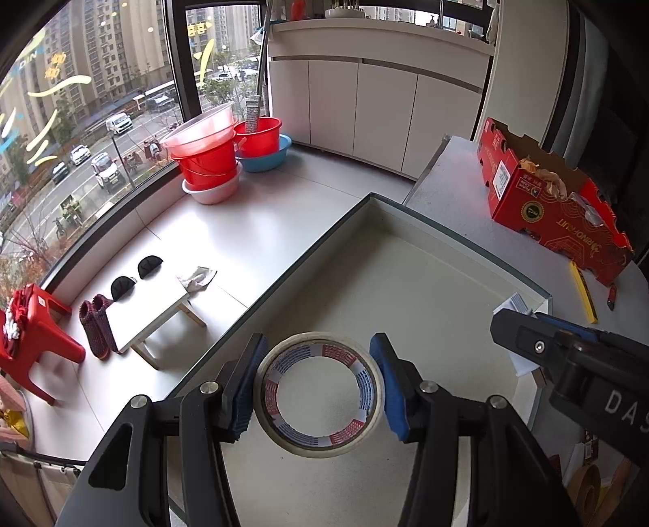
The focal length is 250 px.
### Please give distance of point <381, 438> from point <242, 214>. [cm]
110.3

### Please give distance of point <349, 119> from point <428, 399>. [cm]
133.5

### Please give distance of point <409, 112> from point <335, 239>. [cm]
106.9

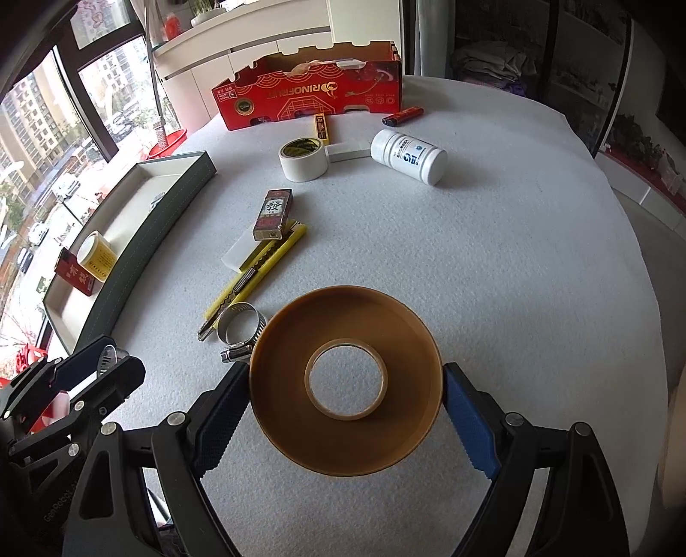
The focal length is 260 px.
### Please give distance of point <509, 248> from point <196, 127>. [cm]
186.5

### Please give distance of point <425, 181> from point <197, 262>. [cm]
22.6

### Please give distance of point <499, 295> from point <140, 313>. [cm]
31.6

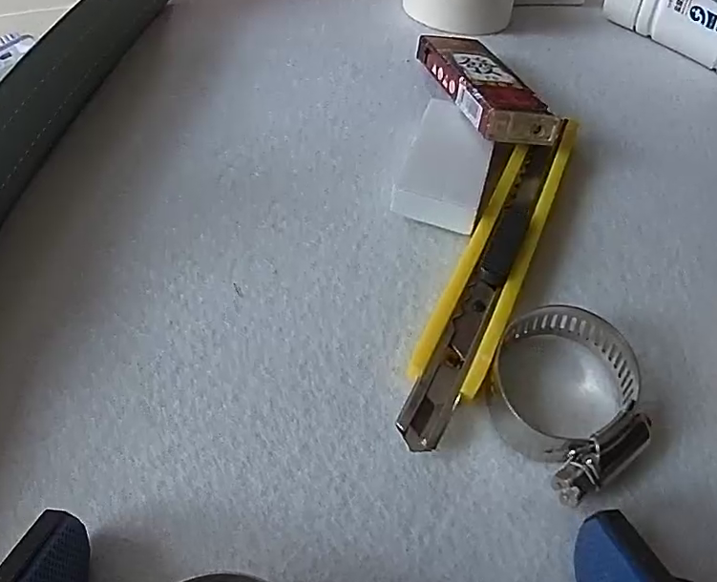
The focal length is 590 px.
### Please give distance of point <244, 327> from point <677, 391>. [cm]
10.9

### Please give distance of point <326, 184> from point <61, 210>. [cm]
8.0

### Please give distance of point <434, 57> from point <561, 251>. [cm]
8.2

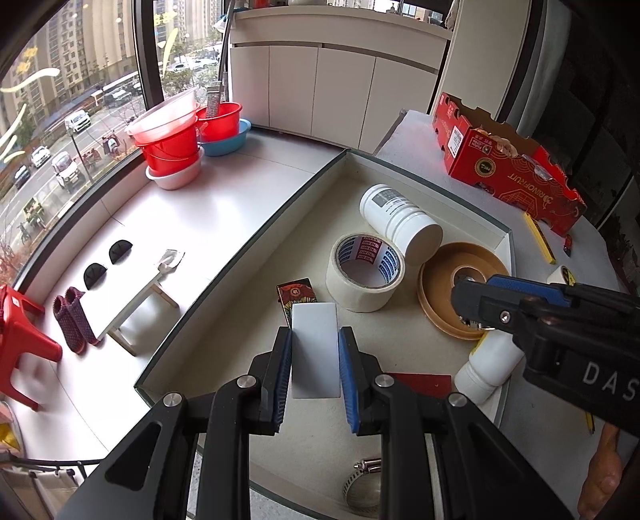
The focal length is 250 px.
### Please give distance of point <137, 168> from point <392, 357>. [cm]
142.0

### Please give distance of point <412, 344> from point <452, 282>. [cm]
5.5

### Please give distance of point <344, 308> from point <271, 140>. [cm]
144.6

